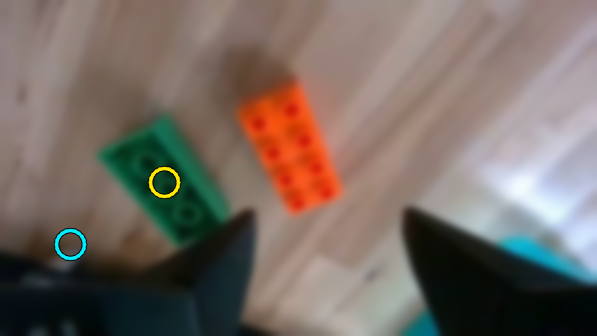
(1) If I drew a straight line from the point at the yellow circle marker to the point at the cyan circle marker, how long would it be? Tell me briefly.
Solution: Around 100 millimetres, point to point.
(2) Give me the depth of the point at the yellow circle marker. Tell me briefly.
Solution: Close to 150 millimetres.
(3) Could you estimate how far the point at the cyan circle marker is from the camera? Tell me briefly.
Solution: Estimated at 192 millimetres.
